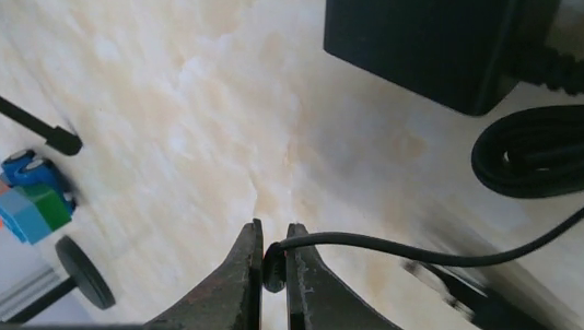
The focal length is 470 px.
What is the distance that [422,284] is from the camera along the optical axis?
0.492ft

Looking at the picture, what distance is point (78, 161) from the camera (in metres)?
0.367

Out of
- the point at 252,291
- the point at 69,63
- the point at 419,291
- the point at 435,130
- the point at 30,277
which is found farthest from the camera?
the point at 30,277

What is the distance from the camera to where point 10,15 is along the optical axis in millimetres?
299

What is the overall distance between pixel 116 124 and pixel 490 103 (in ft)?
0.751

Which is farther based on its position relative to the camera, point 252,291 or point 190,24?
point 190,24

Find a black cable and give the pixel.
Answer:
(397, 251)

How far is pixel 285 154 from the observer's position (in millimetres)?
165

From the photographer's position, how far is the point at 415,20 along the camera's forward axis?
81 mm

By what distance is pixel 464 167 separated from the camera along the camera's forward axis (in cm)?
11.5

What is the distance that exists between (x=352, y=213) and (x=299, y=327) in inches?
3.31

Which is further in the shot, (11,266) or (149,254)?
(11,266)

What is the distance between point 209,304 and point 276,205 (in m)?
0.107

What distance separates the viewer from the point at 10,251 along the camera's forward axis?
850mm

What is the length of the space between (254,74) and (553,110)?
0.094 metres

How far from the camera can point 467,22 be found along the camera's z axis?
0.245ft

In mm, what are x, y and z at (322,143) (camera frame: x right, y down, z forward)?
(9, -7, 148)

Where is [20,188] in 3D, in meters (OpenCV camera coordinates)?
(-0.244, 0.021, 0.421)
